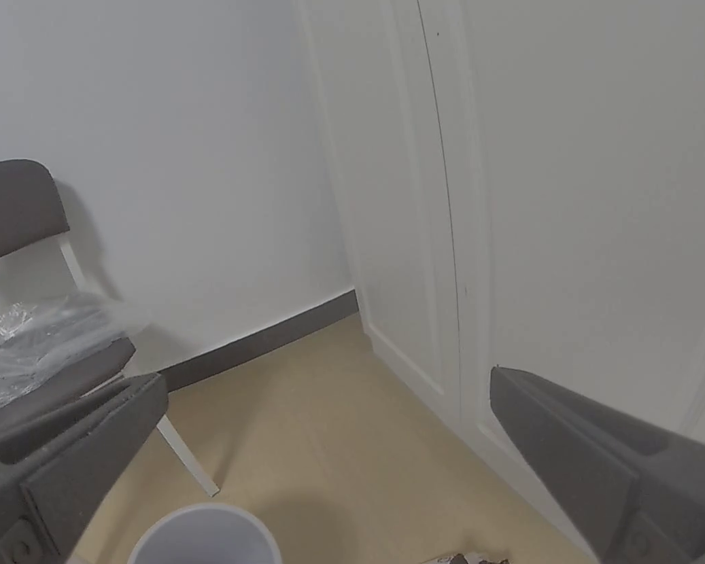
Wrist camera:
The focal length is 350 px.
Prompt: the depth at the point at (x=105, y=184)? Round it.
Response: 72 centimeters

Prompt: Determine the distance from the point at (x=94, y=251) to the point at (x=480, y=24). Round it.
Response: 96 centimeters

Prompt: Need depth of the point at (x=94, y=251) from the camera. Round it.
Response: 77 centimeters

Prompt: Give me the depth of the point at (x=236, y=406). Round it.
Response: 96 centimeters

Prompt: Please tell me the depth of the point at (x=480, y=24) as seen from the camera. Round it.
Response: 28 centimeters

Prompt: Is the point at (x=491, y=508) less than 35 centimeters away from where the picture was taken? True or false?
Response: false

